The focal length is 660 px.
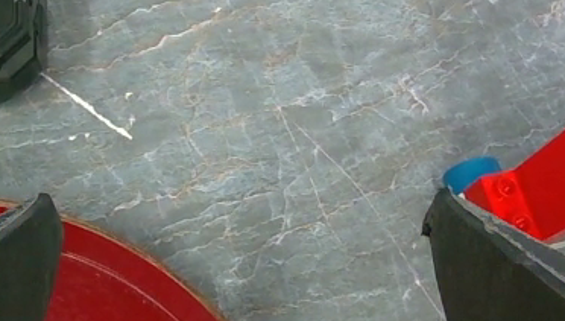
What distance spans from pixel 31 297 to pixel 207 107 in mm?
204

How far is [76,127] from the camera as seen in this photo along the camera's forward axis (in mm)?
311

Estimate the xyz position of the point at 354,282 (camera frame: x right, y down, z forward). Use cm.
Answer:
(3.2, 5.5, 30.3)

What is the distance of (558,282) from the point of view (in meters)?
0.10

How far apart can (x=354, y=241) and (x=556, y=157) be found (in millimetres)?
98

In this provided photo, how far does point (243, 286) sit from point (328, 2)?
0.16m

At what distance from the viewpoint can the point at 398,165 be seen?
1.078ft

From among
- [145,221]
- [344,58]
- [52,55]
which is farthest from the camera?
[344,58]

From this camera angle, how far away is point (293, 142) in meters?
0.33

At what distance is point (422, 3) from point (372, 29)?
0.04m

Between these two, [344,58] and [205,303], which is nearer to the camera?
[205,303]

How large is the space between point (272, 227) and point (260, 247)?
0.036ft

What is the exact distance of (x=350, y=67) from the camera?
346 millimetres

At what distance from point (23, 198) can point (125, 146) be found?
0.05 m

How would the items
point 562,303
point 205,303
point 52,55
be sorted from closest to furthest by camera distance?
point 562,303, point 205,303, point 52,55

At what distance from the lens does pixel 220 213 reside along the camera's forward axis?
30.5 cm

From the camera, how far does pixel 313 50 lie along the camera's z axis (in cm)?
34.7

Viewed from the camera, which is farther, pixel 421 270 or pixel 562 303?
pixel 421 270

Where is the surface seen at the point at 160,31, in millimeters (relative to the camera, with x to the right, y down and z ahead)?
(-64, -68, 338)

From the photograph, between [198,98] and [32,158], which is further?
[198,98]

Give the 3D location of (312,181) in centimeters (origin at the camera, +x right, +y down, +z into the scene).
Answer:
(1.4, 1.0, 31.8)

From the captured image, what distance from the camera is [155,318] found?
276mm

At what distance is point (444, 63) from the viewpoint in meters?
0.36
